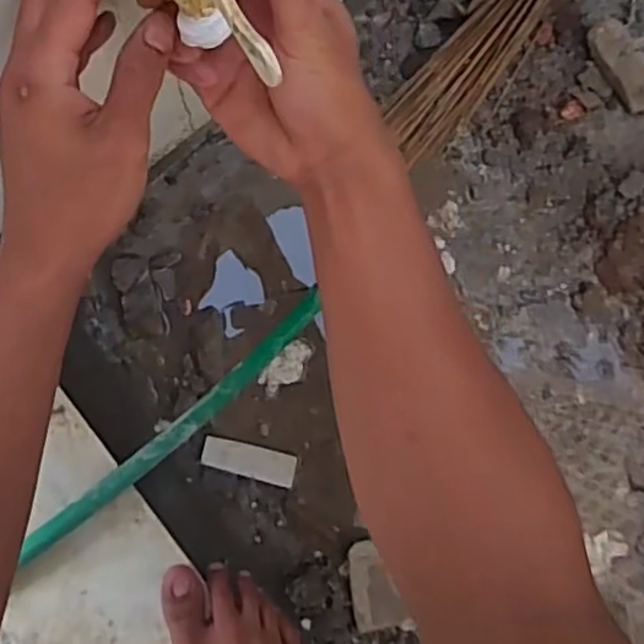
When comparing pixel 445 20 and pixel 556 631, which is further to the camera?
pixel 445 20

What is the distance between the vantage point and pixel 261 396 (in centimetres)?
84.9

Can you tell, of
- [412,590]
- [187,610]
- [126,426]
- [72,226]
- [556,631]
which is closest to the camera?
[72,226]

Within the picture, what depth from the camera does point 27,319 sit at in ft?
1.08

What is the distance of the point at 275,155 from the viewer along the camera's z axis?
1.298 ft

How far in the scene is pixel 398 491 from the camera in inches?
16.24

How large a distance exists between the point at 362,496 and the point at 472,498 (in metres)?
0.06

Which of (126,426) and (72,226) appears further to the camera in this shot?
(126,426)

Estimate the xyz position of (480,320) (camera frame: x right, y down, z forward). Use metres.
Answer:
(0.167, -0.006, 0.868)

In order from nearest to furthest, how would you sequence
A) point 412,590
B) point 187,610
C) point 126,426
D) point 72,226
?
1. point 72,226
2. point 412,590
3. point 187,610
4. point 126,426

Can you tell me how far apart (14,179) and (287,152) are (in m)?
0.14

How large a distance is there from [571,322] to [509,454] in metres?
0.51

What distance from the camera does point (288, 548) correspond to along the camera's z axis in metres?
0.84

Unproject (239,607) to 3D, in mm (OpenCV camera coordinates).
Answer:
(-69, 221, 625)

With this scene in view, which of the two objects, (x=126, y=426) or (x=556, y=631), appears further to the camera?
(x=126, y=426)

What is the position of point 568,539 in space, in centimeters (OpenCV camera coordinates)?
(11.2, 9.9, 39.8)

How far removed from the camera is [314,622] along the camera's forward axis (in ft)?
2.77

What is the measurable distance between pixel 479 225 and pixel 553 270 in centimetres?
9.2

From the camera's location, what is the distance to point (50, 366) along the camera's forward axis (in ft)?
1.13

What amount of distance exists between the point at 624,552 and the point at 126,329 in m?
0.57

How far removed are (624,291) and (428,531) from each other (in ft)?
1.82

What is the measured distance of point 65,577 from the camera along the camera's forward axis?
0.62 m

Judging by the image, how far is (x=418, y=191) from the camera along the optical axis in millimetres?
851
